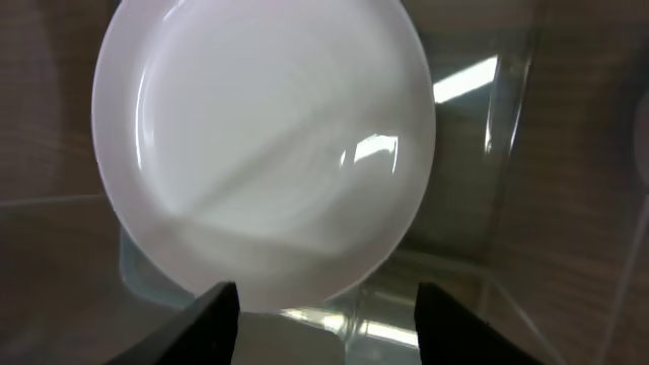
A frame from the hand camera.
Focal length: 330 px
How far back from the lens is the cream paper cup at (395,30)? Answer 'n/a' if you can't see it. n/a
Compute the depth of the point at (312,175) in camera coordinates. 7.4 inches.
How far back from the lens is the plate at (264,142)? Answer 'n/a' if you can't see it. 7.6 inches.
